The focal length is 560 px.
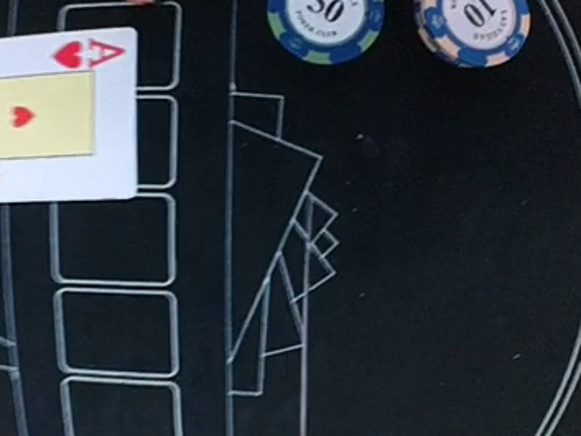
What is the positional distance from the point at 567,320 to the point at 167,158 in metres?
0.17

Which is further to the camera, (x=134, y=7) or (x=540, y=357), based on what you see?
(x=540, y=357)

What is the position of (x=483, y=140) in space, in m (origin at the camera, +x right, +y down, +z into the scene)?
(0.073, -0.029, 0.205)

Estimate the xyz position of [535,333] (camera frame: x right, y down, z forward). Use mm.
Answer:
(100, 47, 213)

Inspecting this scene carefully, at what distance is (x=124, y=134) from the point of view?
197 millimetres

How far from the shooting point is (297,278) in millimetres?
205

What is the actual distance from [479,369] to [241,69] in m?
0.15

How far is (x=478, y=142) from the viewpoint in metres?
0.20

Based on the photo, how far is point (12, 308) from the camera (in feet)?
0.65

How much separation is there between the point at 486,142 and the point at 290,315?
0.10m

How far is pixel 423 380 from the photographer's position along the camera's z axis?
21.1 centimetres

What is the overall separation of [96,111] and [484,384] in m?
0.18

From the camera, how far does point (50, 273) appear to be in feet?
0.65

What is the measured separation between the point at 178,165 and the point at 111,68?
44 millimetres

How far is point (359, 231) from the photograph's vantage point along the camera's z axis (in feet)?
0.67

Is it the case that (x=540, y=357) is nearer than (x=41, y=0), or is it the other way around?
(x=41, y=0)

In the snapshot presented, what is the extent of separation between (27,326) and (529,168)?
205 mm

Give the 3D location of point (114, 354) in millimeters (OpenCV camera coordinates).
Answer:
(-67, 52, 203)

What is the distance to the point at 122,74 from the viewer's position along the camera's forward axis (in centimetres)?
19.5

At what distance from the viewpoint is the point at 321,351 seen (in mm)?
207
